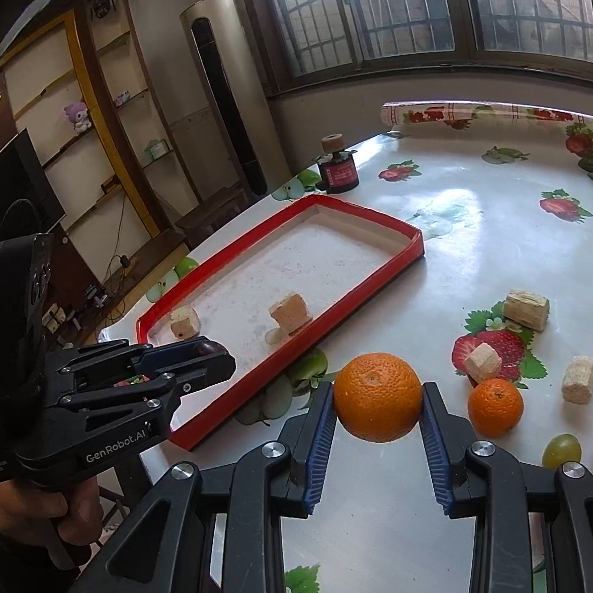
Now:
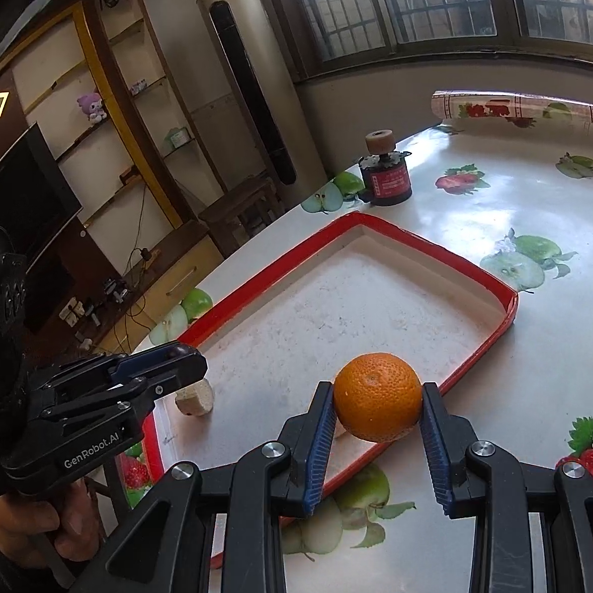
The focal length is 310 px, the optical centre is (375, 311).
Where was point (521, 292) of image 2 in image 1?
[431, 238]
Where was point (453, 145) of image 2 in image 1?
[400, 147]
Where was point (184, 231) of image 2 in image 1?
[161, 240]
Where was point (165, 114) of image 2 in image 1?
[145, 126]
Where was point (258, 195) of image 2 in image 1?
[232, 203]
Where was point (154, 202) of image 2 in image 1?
[133, 211]
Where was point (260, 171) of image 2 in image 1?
[233, 182]
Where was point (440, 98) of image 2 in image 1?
[387, 109]
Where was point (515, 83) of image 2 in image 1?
[470, 94]
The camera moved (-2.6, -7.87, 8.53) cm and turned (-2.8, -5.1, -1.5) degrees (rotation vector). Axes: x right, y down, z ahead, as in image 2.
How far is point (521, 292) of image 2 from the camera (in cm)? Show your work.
In image 1: (431, 238)
Lens distortion: too large to triangulate
Estimated depth ≈ 23.7 cm
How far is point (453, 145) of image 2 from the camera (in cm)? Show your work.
In image 1: (400, 147)
Lens distortion: too large to triangulate
Estimated depth ≈ 46.4 cm
